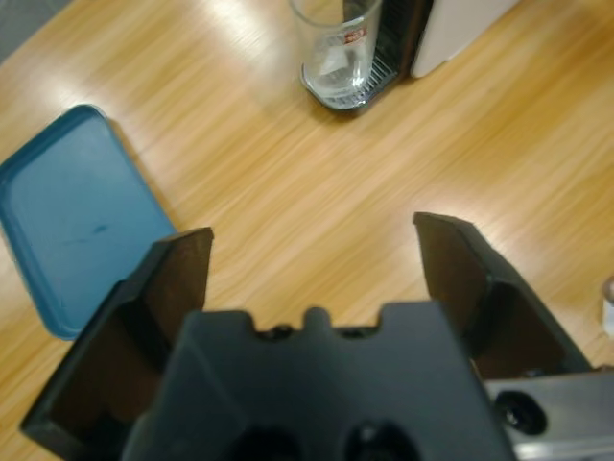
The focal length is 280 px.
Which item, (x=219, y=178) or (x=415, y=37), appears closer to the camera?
(x=415, y=37)

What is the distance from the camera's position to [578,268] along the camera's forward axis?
26.7cm

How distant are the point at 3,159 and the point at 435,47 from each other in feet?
1.69

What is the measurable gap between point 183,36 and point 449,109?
32.4 centimetres

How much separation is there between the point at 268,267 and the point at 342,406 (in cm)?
25.9

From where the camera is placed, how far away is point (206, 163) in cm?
31.8

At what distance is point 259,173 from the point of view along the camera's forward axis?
31.1 cm

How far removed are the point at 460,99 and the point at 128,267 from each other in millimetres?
400

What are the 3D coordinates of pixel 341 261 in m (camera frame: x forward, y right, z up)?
(0.290, 0.028, -0.013)

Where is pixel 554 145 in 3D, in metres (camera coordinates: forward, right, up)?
(0.285, 0.244, 0.105)

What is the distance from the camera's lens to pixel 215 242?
1.000 ft

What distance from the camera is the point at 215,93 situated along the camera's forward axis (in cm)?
32.9

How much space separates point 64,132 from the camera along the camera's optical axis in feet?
1.11

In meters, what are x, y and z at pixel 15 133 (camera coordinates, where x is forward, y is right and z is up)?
(0.347, -0.378, 0.146)

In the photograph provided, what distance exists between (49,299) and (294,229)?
28.3 cm

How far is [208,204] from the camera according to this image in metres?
0.31

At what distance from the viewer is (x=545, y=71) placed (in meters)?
0.30

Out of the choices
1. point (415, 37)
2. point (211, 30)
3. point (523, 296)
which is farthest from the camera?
point (211, 30)

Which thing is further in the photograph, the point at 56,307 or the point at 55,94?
the point at 55,94

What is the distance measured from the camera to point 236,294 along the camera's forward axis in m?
0.29

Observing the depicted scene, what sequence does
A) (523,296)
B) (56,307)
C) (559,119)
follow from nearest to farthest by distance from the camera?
(523,296), (559,119), (56,307)

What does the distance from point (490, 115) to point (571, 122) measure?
82 mm
